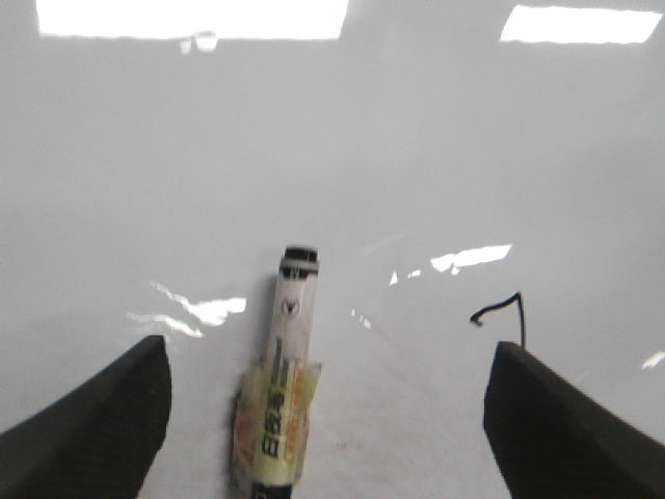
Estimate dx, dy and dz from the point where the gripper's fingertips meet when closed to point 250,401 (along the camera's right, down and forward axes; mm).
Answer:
(-30, 31, 73)

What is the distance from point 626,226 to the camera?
301 millimetres

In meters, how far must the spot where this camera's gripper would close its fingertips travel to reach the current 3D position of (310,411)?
0.105

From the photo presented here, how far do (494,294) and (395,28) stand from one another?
137 mm

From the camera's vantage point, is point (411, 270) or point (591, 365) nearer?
point (411, 270)

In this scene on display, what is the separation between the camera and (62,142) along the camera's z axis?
17.9 centimetres

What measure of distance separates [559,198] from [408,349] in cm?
12.3

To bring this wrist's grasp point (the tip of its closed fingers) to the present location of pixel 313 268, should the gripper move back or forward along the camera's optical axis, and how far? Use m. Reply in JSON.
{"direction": "forward", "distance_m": 0.073}

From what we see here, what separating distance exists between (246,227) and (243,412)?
70mm

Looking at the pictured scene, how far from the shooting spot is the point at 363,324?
8.82 inches

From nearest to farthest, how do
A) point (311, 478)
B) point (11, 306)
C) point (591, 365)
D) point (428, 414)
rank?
point (11, 306), point (311, 478), point (428, 414), point (591, 365)

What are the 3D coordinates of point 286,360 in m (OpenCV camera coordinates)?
(-0.017, 0.048, 0.186)

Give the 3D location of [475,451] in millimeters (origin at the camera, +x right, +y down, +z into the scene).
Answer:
(67, 105, 244)

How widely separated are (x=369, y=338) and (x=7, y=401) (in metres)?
0.135

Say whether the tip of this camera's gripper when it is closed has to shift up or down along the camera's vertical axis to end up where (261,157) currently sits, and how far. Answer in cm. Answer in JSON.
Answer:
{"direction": "up", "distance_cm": 6.2}

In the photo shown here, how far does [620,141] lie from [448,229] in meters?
0.137

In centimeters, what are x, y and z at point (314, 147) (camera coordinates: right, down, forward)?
(-0.8, -3.5, 21.9)

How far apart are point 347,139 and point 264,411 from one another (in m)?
0.117

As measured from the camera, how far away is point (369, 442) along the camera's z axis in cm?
22.2

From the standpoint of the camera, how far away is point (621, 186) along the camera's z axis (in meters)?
0.302

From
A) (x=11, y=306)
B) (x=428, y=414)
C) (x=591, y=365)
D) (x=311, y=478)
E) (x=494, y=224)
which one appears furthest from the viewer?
(x=591, y=365)

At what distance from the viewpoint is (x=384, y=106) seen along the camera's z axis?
23.5cm

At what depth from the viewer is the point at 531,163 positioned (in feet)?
0.892

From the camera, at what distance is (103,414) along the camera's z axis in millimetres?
81

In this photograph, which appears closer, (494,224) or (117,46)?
(117,46)

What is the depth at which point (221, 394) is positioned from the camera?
19.8cm

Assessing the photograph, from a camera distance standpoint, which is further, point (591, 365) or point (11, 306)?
point (591, 365)
